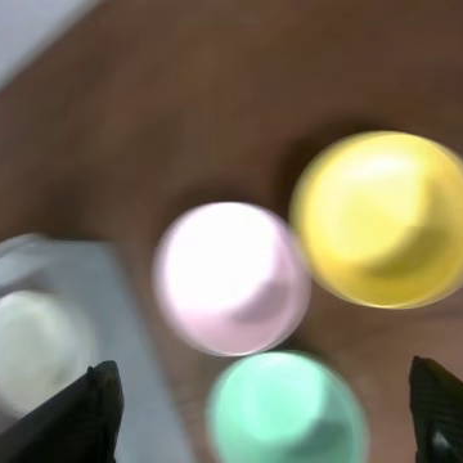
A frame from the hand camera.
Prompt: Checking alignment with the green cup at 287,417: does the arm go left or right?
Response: Right

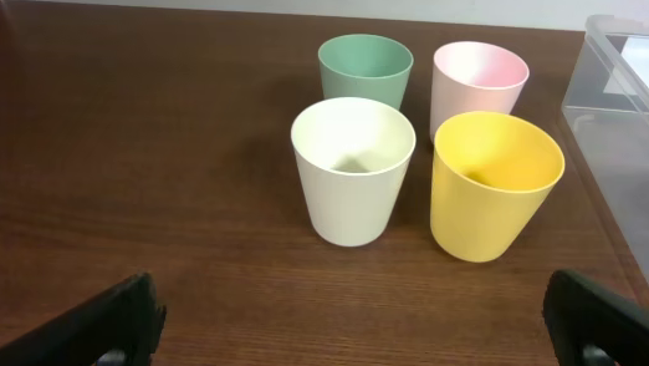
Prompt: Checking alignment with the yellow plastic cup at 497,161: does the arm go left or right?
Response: Right

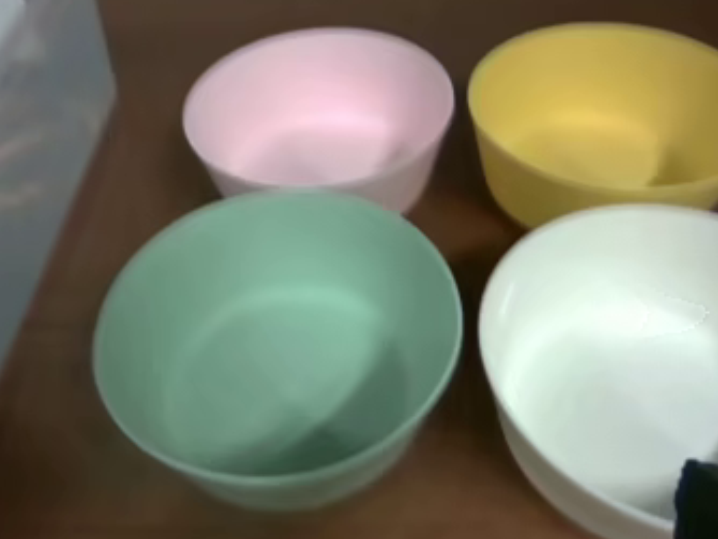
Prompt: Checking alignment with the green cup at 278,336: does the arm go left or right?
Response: Left

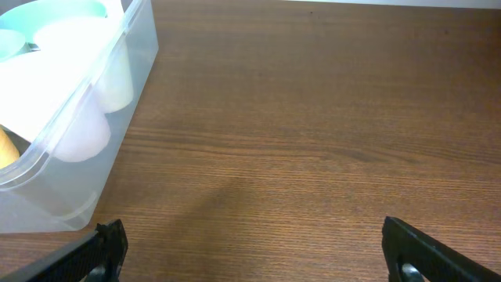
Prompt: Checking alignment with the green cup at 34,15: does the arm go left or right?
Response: Left

